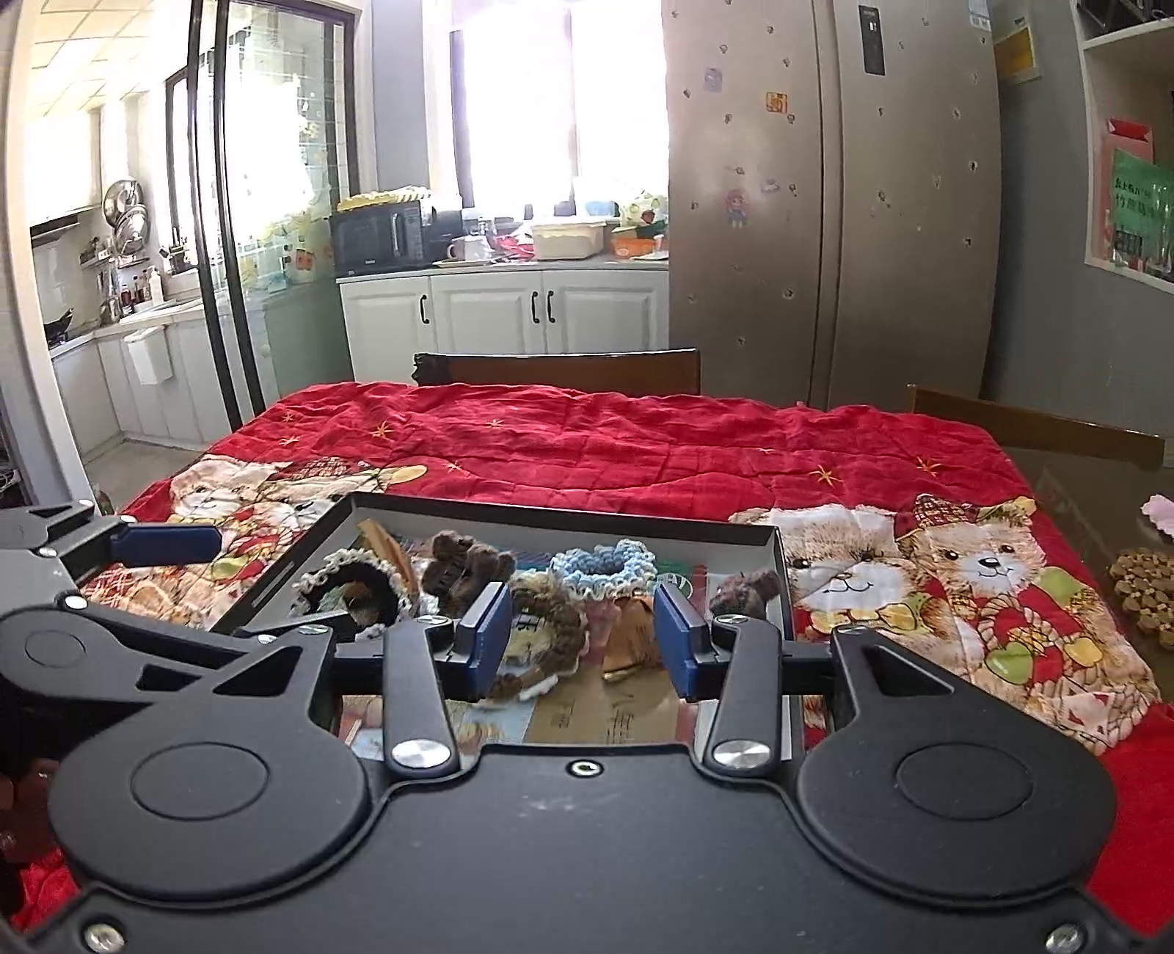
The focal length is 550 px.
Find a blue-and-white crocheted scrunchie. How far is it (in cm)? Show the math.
Position in the image: (633, 571)
Opposite edges: (555, 581), (654, 562)
Apparent span = √((654 - 555)² + (581 - 562)²) = 101 px
Physical span ≈ 6.0 cm
Depth = focal length · physical span / apparent span = 550 · 6.0 / 101 = 32.7 cm
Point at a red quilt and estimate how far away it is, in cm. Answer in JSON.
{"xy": [919, 481], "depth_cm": 44.1}
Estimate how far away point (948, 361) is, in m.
1.230
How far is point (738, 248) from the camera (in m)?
1.283
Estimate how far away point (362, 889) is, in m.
0.034
